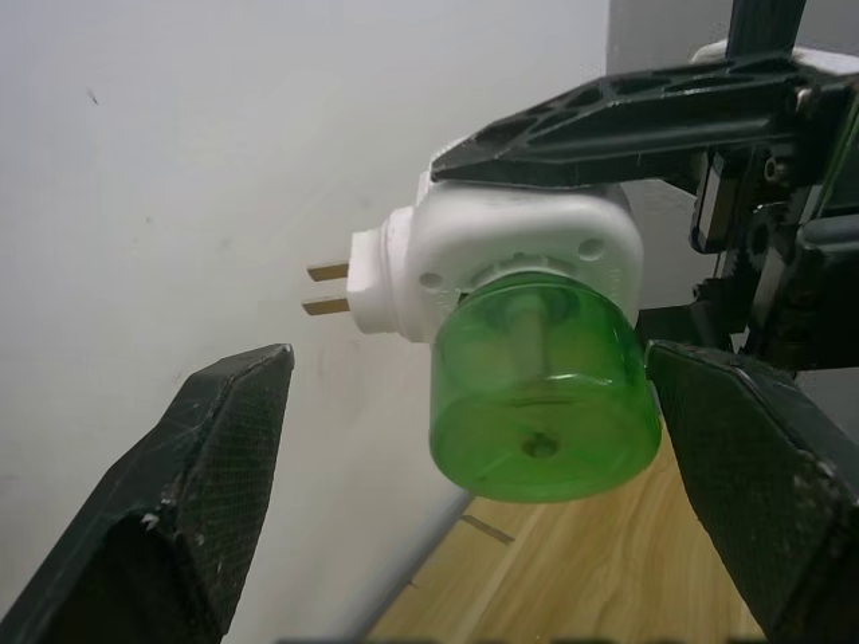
<question>The green liquid bottle width?</question>
<answer>about 1.5 inches</answer>
<question>What's the range from the camera to the mosquito repellent heater?</question>
<answer>about 4.0 inches</answer>
